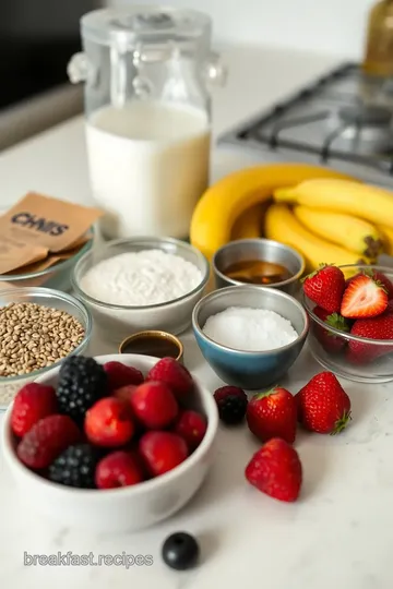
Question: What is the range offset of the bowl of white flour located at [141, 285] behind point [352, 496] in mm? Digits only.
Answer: 131

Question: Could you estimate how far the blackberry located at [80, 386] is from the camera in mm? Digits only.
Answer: 676

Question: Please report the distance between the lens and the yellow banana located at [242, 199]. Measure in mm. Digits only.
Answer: 904

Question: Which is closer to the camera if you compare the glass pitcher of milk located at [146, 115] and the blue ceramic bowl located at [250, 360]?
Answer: blue ceramic bowl

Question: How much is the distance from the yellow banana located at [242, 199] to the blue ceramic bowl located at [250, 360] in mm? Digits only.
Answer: 207

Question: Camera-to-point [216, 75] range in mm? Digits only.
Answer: 906

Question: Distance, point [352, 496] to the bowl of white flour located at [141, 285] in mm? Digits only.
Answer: 240

